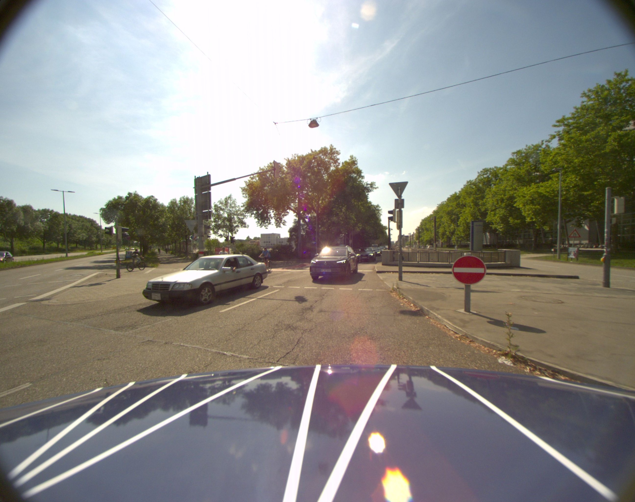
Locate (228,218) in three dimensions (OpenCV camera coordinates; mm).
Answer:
(-10650, -4151, 26358)

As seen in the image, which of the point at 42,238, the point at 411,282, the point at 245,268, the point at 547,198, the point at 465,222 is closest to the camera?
the point at 245,268

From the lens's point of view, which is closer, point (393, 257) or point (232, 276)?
point (232, 276)

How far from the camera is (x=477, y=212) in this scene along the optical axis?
152 ft

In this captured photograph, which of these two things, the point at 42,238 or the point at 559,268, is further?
the point at 42,238

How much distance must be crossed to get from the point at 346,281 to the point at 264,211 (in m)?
22.2

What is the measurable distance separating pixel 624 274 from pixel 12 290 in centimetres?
3098

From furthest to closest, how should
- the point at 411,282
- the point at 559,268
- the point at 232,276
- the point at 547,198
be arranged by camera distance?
the point at 547,198 > the point at 559,268 > the point at 411,282 > the point at 232,276

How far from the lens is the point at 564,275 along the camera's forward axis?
12241mm

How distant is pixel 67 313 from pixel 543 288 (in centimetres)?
1555

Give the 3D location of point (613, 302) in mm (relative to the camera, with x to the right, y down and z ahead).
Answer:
(7583, 1253, 5746)

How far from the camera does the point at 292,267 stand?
790 inches

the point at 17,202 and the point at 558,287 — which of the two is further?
the point at 17,202

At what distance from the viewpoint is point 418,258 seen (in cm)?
1445

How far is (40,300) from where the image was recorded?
8.21 metres

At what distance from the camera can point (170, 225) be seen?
31.3 meters

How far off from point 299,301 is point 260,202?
25.6 meters

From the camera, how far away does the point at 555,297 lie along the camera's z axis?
20.3 ft

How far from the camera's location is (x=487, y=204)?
4164 centimetres

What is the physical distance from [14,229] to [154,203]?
43.4m

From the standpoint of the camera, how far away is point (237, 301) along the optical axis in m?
7.37

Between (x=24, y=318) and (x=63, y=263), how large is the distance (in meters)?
31.4

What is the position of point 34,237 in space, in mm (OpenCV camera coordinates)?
(-67717, -3772, 53165)
